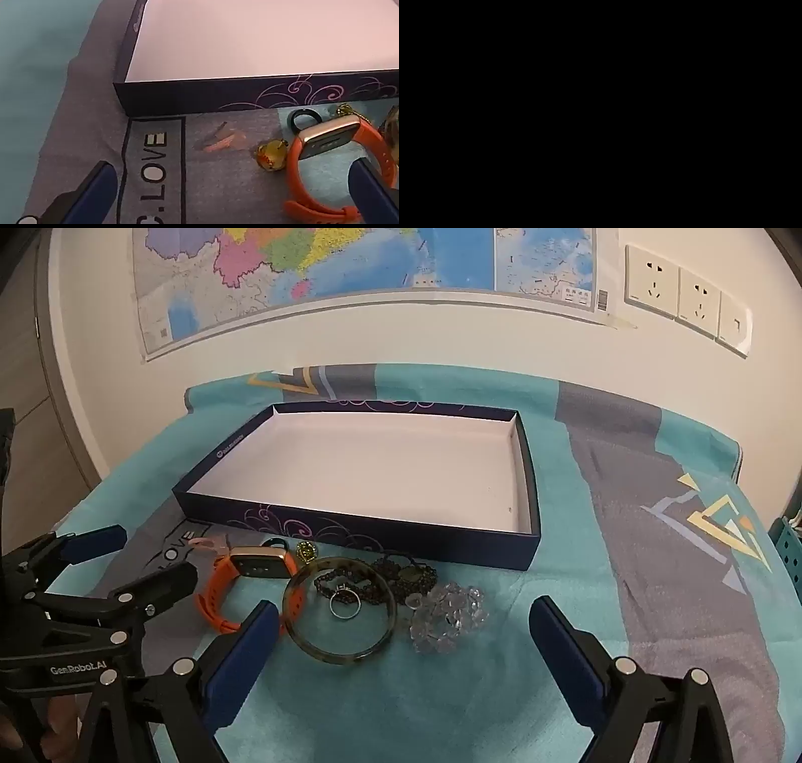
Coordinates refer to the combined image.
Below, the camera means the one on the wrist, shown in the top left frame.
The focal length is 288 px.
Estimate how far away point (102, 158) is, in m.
0.17
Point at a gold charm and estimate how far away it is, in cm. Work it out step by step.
Position in the image: (271, 154)
Endpoints: (271, 138), (271, 171)
Apparent size = 171 - 138 = 33 px
Physical size ≈ 1.9 cm
Depth = focal length · physical size / apparent size = 288 · 1.9 / 33 = 16.6 cm
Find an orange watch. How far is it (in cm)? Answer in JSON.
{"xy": [328, 153], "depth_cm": 17.0}
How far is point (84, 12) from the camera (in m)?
0.29
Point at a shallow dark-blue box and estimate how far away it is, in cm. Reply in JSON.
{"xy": [300, 91], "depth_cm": 18.4}
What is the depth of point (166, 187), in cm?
15.4
